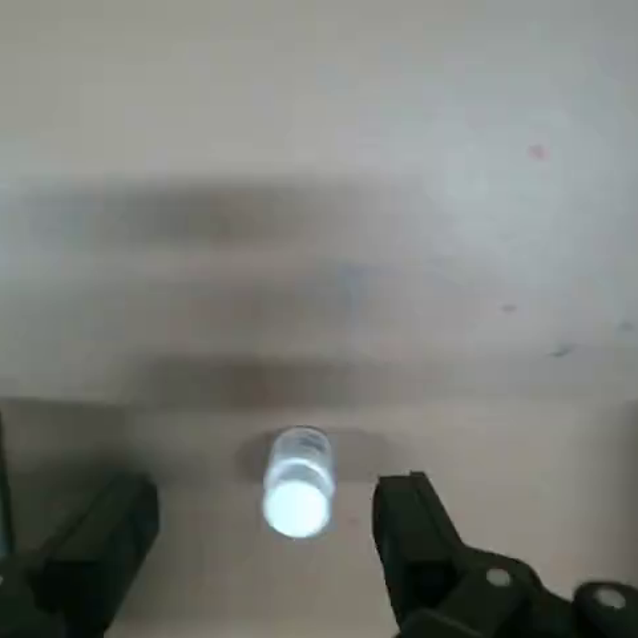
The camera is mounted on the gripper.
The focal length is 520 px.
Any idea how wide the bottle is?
0.034 m wide.

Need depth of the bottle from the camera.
0.236 m or so.

